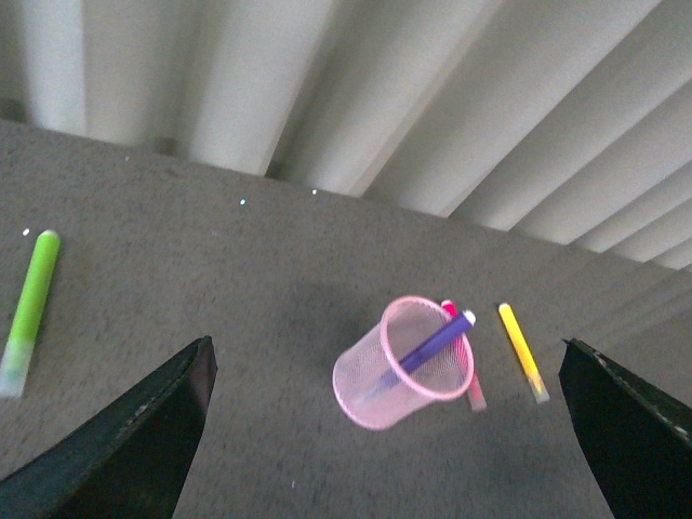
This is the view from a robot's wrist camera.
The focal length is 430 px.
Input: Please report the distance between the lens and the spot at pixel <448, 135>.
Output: The estimated depth of the spot at pixel <448, 135> from the camera is 561 mm.
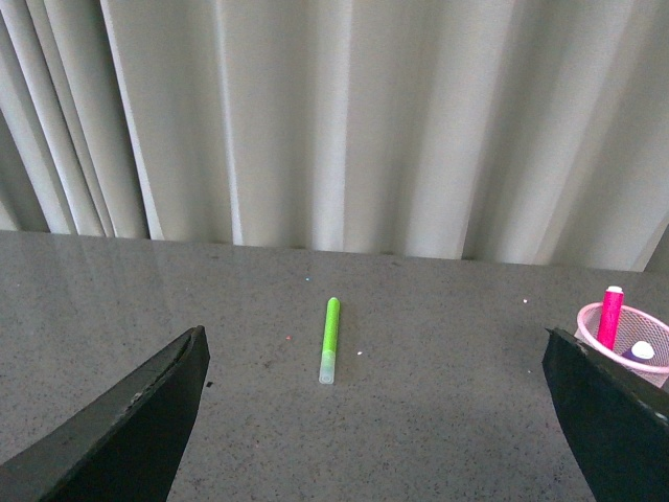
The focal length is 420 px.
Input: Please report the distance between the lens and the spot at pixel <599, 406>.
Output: The estimated depth of the spot at pixel <599, 406> from the camera is 81 mm.
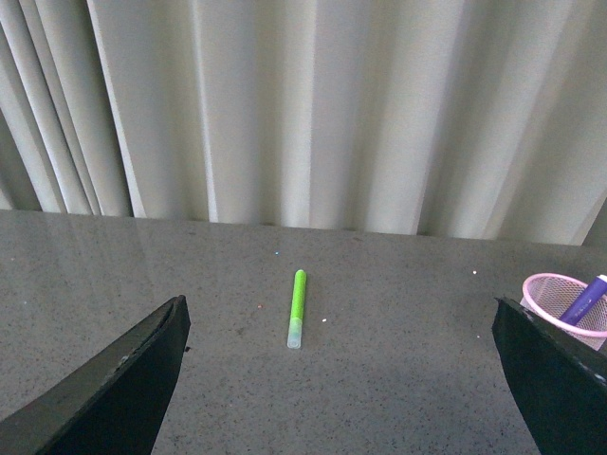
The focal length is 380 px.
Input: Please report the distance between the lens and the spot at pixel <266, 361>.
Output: The estimated depth of the spot at pixel <266, 361> from the camera is 423 mm.
